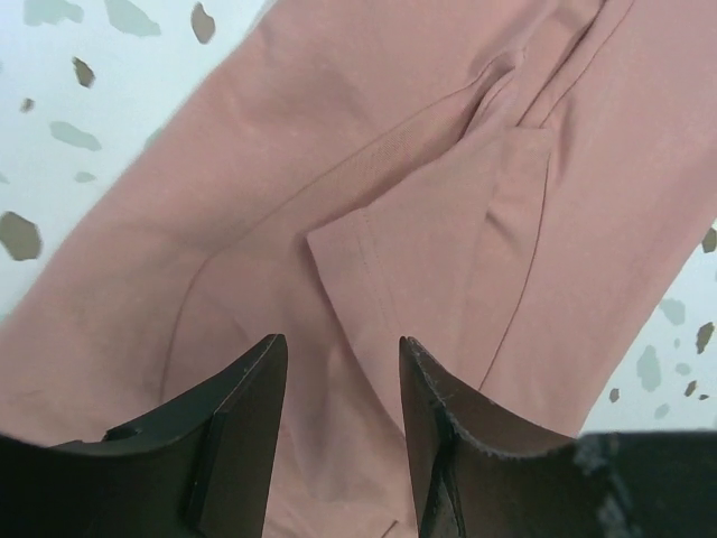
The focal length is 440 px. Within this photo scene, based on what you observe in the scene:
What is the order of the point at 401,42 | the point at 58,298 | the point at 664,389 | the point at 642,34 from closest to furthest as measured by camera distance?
the point at 58,298 < the point at 401,42 < the point at 642,34 < the point at 664,389

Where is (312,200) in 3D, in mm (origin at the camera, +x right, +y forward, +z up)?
(-22, 179, 30)

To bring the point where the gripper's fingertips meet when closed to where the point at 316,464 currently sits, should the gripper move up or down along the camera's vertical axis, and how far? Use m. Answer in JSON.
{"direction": "down", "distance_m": 0.066}

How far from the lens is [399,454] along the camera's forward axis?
0.21 metres

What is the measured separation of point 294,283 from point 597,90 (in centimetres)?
17.3

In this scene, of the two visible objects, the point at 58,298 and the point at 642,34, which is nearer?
the point at 58,298

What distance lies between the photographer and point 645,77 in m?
0.21

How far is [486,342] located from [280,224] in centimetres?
11.4

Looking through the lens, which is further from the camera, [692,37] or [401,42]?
[692,37]

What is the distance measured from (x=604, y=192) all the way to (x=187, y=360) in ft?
0.69

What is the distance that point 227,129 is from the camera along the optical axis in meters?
0.17

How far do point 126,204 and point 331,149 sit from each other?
0.08 m

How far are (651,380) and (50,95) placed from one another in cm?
32.1

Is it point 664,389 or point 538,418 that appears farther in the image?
point 664,389

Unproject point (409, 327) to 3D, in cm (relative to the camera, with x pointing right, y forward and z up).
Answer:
(1.9, 19.4, -2.5)

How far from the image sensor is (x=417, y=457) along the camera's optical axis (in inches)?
3.91

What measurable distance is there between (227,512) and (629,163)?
0.766ft

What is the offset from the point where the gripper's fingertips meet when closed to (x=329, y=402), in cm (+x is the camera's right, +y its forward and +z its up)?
(-0.8, 4.9, -3.4)

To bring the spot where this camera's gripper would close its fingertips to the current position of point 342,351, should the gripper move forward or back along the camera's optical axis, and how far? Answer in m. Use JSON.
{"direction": "forward", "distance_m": 0.044}

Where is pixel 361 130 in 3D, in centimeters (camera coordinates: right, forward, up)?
(-0.2, 18.1, 5.9)

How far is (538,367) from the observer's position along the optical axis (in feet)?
0.73

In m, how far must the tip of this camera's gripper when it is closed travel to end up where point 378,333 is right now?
0.04

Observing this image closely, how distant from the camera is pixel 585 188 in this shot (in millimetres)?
215

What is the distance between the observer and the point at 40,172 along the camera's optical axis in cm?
16.4

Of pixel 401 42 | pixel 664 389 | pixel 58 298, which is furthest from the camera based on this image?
pixel 664 389

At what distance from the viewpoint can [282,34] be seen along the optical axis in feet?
0.58

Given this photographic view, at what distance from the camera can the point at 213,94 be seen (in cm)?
17.2
